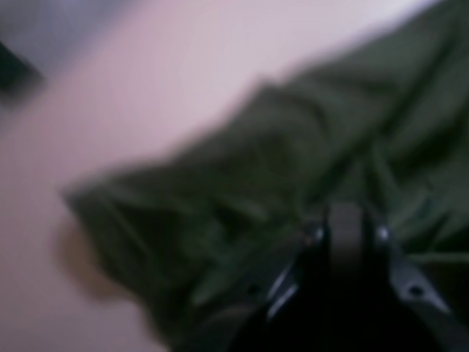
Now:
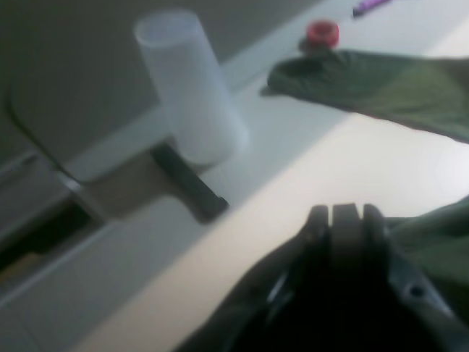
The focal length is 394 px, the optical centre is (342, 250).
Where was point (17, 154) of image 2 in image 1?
out of view
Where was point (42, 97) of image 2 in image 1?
out of view
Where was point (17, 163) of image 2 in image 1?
out of view
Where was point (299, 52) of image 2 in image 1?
out of view
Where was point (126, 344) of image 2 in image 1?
out of view
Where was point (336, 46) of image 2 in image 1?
out of view
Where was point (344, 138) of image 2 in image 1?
out of view
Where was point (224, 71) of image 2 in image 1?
out of view
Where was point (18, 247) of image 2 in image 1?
out of view
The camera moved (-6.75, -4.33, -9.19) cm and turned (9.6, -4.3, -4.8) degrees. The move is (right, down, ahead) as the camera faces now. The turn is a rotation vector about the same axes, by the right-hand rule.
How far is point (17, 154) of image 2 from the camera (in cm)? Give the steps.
In image 1: out of view, so can't triangulate
Estimated depth ≈ 40.5 cm
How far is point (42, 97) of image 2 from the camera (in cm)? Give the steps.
In image 1: out of view, so can't triangulate
Estimated depth ≈ 39.6 cm
